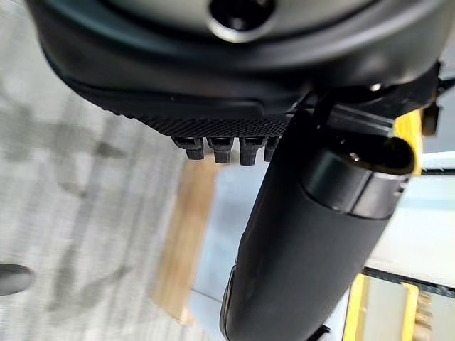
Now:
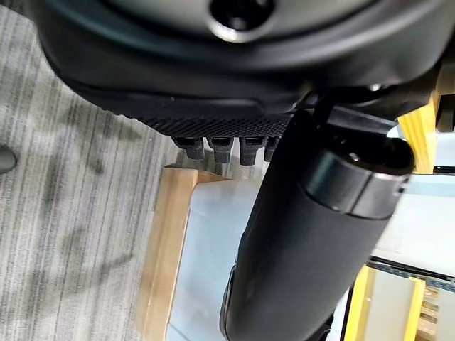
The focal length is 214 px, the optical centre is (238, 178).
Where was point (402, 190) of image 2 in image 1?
on the gripper
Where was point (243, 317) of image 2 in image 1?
on the gripper
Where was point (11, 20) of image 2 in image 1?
hidden
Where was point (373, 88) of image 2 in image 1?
on the gripper
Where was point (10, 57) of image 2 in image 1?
hidden
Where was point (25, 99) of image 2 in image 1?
hidden
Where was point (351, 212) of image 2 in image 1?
on the gripper
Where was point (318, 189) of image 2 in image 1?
on the gripper
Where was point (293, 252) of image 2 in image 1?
on the gripper
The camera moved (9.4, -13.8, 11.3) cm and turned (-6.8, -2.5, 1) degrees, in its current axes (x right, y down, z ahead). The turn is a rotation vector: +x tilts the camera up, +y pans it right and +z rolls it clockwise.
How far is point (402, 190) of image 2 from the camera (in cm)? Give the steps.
In image 1: it moves with the camera, so can't triangulate
Depth by eye ~ 6.1 cm
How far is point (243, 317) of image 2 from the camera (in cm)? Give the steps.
In image 1: it moves with the camera, so can't triangulate
Depth by eye ~ 8.8 cm
